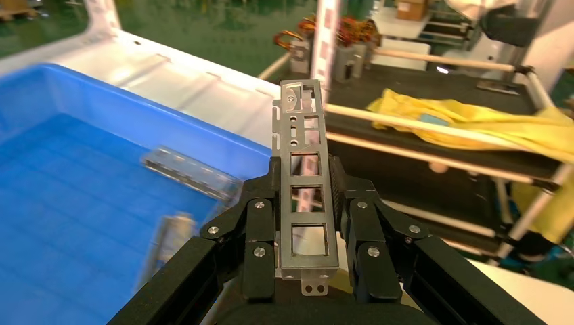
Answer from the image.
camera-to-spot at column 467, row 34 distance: 346 centimeters
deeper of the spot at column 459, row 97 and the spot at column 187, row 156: the spot at column 459, row 97
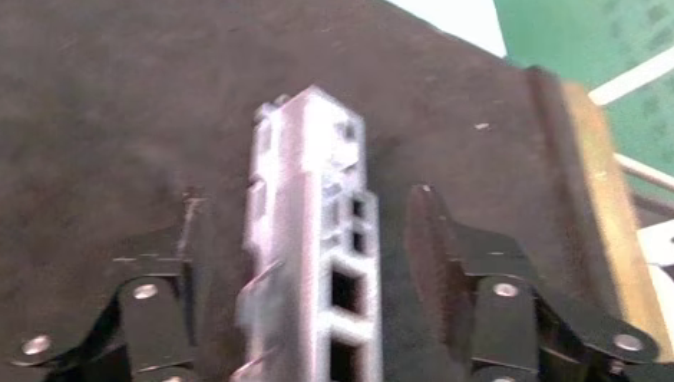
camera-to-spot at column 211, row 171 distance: 20 centimeters
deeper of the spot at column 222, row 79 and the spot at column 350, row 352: the spot at column 222, row 79
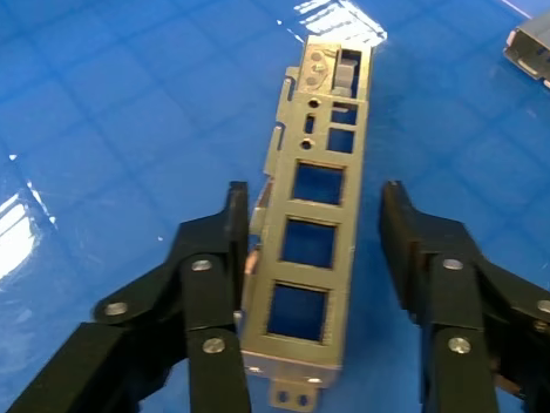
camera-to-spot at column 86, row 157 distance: 19 centimeters
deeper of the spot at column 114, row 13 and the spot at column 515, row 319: the spot at column 114, row 13
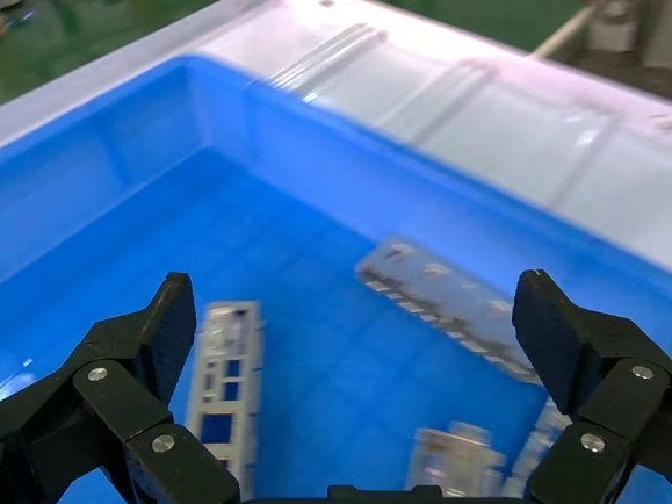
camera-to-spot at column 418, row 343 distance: 28 centimeters
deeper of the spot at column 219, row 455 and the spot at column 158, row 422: the spot at column 219, row 455
